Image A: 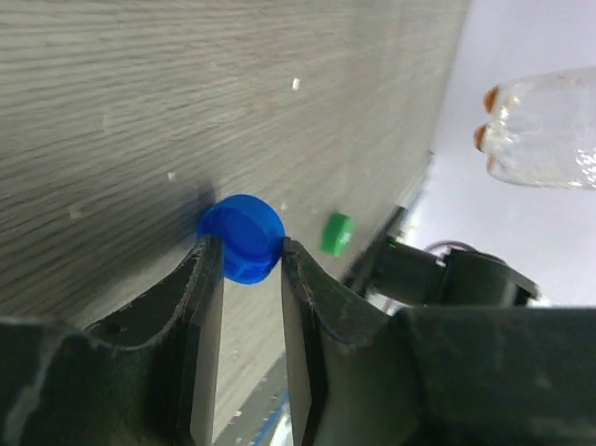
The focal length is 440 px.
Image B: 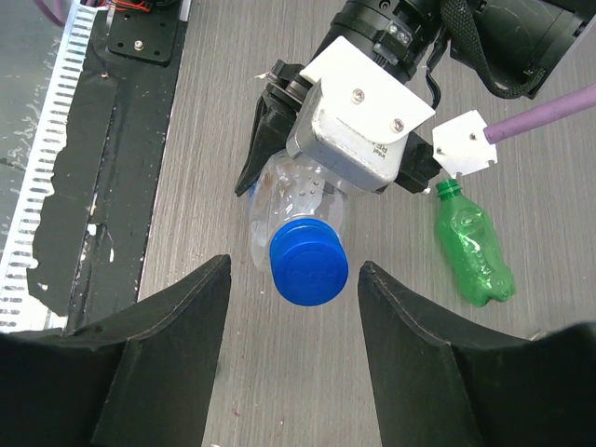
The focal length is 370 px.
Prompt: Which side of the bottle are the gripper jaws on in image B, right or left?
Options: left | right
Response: left

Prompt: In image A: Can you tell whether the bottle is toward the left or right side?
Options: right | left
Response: right

